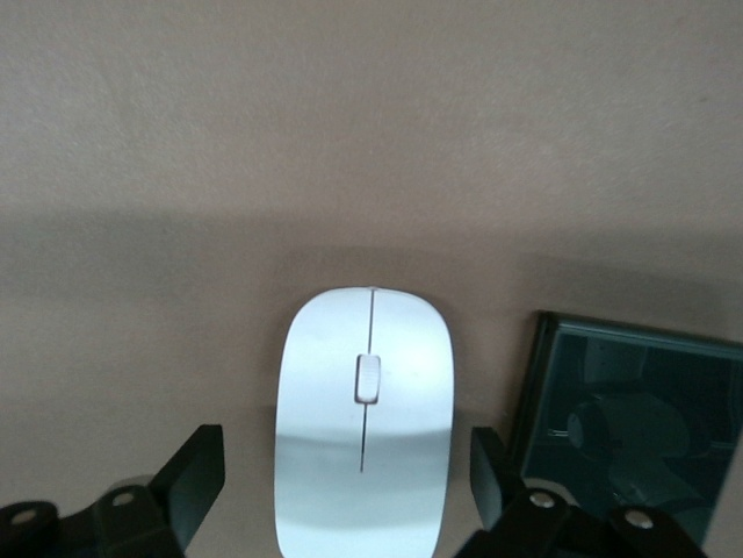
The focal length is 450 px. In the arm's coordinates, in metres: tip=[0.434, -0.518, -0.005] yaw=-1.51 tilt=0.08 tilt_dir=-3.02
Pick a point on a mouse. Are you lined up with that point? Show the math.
Mouse: at (363, 424)
Going straight down, the gripper lands at: (346, 454)
Offset right in the image ≈ 0.007 m
Offset up in the image ≈ 0.022 m
Image right, in the arm's axes = (cos(yaw), sin(yaw)) = (cos(-1.51), sin(-1.51)) = (0.061, -0.998)
Image up, in the arm's axes = (-sin(yaw), cos(yaw)) = (0.998, 0.061)
Move = offset right × image right + offset up × image up = 0.007 × (0.061, -0.998) + 0.022 × (0.998, 0.061) = (0.022, -0.006) m
Target = tip + move = (0.434, -0.518) + (0.022, -0.006) = (0.456, -0.524) m
Distance to move = √(0.022² + (-0.006)²) = 0.023 m
Lined up (within 0.02 m)? 0.023 ≥ 0.02, so no
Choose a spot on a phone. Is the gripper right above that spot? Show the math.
Phone: at (626, 417)
Going straight down, the gripper lands at: (346, 454)
Offset right in the image ≈ 0.096 m
Offset up in the image ≈ 0.017 m
Image right, in the arm's axes = (cos(yaw), sin(yaw)) = (cos(-1.51), sin(-1.51)) = (0.061, -0.998)
Image up, in the arm's axes = (-sin(yaw), cos(yaw)) = (0.998, 0.061)
Move = offset right × image right + offset up × image up = 0.096 × (0.061, -0.998) + 0.017 × (0.998, 0.061) = (0.023, -0.095) m
Target = tip + move = (0.434, -0.518) + (0.023, -0.095) = (0.457, -0.613) m
Distance to move = √(0.023² + (-0.095)²) = 0.098 m
Lined up (within 0.02 m)? 0.098 ≥ 0.02, so no
